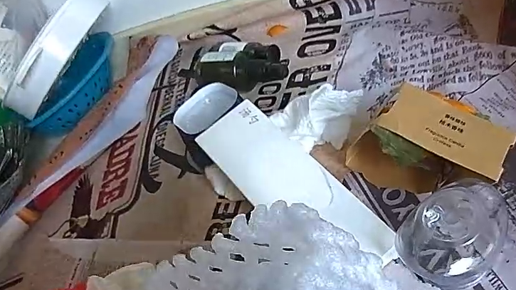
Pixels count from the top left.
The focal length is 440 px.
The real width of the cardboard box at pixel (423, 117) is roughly 73 mm.
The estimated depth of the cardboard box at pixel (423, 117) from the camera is 239 mm.
